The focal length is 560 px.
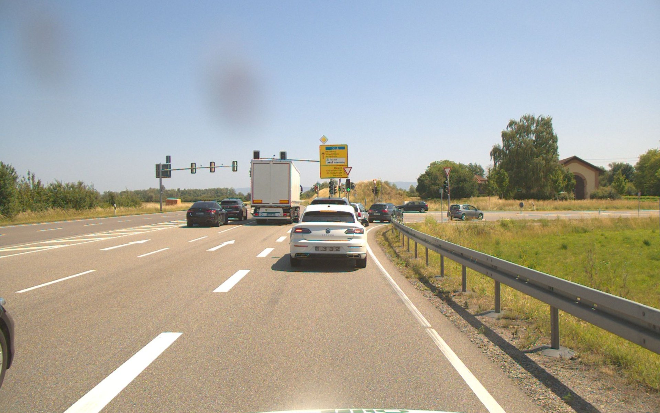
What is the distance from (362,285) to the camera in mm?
10226

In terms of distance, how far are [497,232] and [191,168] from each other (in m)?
44.7

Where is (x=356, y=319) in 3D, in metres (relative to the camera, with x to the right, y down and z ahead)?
(0.27, 1.43, 7.14)

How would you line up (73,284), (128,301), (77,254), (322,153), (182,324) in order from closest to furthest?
(182,324) → (128,301) → (73,284) → (77,254) → (322,153)

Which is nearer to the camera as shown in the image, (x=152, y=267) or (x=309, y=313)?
(x=309, y=313)

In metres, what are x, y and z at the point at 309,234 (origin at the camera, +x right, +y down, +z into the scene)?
(-0.58, 0.66, 12.41)

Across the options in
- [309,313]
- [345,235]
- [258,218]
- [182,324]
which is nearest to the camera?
[182,324]

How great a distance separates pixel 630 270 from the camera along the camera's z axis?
2540 centimetres

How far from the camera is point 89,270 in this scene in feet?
40.6

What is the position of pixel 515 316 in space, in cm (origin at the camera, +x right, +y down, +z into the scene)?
(247, 148, 759)

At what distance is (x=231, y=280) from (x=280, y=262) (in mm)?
3253

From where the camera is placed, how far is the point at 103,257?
49.8ft

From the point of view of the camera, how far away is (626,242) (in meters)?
38.6

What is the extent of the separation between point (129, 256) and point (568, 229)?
133 ft

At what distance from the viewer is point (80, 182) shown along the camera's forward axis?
166 feet

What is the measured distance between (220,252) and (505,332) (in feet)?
37.2

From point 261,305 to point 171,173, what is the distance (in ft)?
227

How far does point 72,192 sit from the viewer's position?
4957 centimetres

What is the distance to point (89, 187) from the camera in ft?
183

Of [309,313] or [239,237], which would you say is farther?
[239,237]

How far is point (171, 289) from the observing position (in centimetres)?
962

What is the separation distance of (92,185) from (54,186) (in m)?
7.73

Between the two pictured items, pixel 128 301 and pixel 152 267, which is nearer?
pixel 128 301
